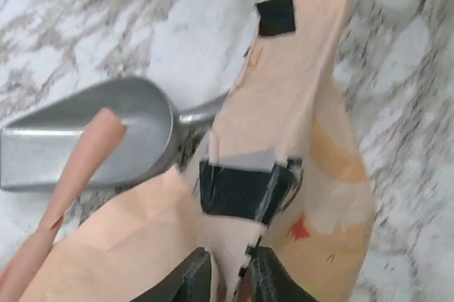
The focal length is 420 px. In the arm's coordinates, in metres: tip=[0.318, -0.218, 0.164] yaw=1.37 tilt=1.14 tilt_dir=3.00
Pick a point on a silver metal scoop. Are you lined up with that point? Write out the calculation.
Silver metal scoop: at (39, 140)
Where the gripper would land if lowered vertically: (230, 256)
Gap right in the image ≈ -0.170 m
Gap up in the image ≈ 0.110 m
Image right, in the arm's axes = (cos(yaw), sin(yaw)) = (cos(1.37), sin(1.37)) = (0.199, 0.980)
Image up, in the arm's axes = (-sin(yaw), cos(yaw)) = (-0.980, 0.199)
Move = gap right · image right + gap up · image up = -0.170 · (0.199, 0.980) + 0.110 · (-0.980, 0.199) = (-0.142, -0.145) m
New position = tip + move = (0.318, -0.218) + (-0.142, -0.145) = (0.176, -0.363) m
Length of the move = √((-0.142)² + (-0.145)²) = 0.203 m
Lined up (within 0.02 m)? 0.203 ≥ 0.02, so no
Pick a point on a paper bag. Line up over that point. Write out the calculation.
Paper bag: at (285, 182)
Where the gripper would land if lowered vertically: (230, 256)
Gap right in the image ≈ 0.021 m
Gap up in the image ≈ 0.021 m
Image right, in the arm's axes = (cos(yaw), sin(yaw)) = (cos(1.37), sin(1.37)) = (0.199, 0.980)
Image up, in the arm's axes = (-sin(yaw), cos(yaw)) = (-0.980, 0.199)
Move = gap right · image right + gap up · image up = 0.021 · (0.199, 0.980) + 0.021 · (-0.980, 0.199) = (-0.016, 0.025) m
New position = tip + move = (0.318, -0.218) + (-0.016, 0.025) = (0.302, -0.193) m
Length of the move = √((-0.016)² + 0.025²) = 0.030 m
Lined up already (within 0.02 m)? 0.030 ≥ 0.02, so no
